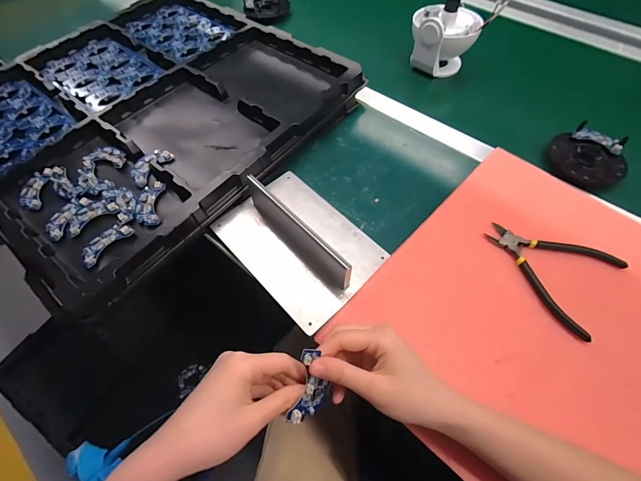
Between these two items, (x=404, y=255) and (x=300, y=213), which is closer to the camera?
(x=404, y=255)

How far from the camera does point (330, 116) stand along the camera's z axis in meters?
0.525

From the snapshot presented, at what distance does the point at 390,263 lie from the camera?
1.294 feet

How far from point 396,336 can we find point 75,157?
1.640 ft

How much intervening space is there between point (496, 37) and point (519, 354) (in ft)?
3.680

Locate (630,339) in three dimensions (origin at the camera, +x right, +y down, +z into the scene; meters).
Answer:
(0.332, 0.107, 0.353)

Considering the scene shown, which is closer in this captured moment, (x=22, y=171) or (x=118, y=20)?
(x=22, y=171)

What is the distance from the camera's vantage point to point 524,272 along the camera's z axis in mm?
385

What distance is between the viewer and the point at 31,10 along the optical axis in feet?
2.490

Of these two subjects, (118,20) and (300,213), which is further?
(118,20)

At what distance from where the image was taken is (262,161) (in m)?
0.453

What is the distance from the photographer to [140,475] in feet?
0.760

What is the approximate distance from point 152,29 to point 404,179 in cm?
57.2

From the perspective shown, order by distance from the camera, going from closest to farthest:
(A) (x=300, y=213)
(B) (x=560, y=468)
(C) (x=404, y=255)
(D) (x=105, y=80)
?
(B) (x=560, y=468) → (C) (x=404, y=255) → (A) (x=300, y=213) → (D) (x=105, y=80)

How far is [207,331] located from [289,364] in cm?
47.5

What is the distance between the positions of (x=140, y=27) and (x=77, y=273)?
52.7 cm

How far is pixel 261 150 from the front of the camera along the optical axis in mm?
448

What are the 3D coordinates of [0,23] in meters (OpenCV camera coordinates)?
(-0.703, -0.478, 0.723)

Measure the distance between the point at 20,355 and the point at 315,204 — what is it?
0.795m

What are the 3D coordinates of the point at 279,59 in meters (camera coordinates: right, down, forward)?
(-0.075, -0.337, 0.610)

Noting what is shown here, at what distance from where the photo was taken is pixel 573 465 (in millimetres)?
251

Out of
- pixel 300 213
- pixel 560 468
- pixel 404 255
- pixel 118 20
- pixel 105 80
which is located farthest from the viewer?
pixel 118 20

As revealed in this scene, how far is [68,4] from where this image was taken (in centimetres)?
78.9
